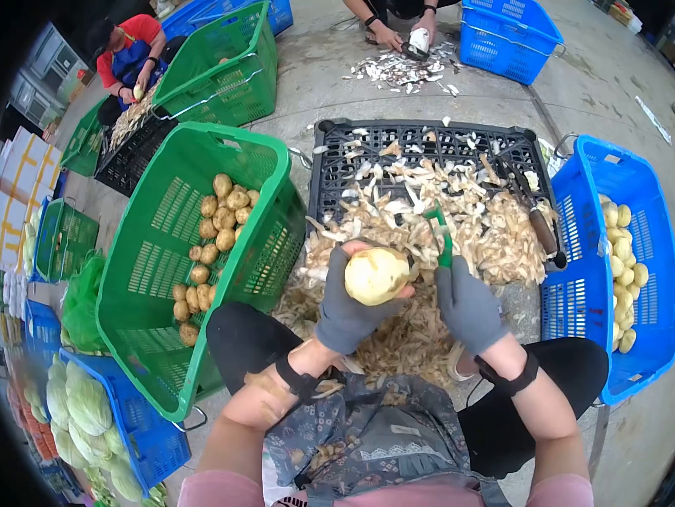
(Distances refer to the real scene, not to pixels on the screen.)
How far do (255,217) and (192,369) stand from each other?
316 millimetres

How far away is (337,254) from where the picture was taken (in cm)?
26.2

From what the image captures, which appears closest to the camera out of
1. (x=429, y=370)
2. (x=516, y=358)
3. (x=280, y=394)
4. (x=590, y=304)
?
(x=516, y=358)

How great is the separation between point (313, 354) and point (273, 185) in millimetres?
310

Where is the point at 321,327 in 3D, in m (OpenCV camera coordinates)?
(-0.019, 0.084, 0.285)

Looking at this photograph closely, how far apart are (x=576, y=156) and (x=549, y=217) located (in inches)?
7.91

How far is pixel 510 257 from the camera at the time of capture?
42.7 centimetres

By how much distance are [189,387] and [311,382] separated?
0.995 ft

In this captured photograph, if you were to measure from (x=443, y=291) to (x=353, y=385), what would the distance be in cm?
36.8

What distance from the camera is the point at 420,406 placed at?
0.443 m

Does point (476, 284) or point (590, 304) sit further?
point (590, 304)

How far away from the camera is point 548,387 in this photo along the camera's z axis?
19.9 centimetres

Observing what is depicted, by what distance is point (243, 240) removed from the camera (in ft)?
1.449

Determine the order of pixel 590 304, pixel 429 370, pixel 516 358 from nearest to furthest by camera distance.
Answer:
1. pixel 516 358
2. pixel 590 304
3. pixel 429 370

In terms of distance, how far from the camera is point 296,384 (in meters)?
0.284

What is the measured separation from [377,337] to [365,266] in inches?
18.62

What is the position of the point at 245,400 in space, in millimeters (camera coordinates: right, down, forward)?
(-121, 183, 275)

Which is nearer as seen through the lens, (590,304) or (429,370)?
(590,304)

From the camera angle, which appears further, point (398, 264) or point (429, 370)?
point (429, 370)

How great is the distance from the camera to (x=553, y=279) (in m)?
0.559

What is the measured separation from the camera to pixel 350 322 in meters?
0.269

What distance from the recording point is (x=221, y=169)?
776 mm

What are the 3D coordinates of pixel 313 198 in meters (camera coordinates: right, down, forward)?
(-0.049, -0.110, 0.510)
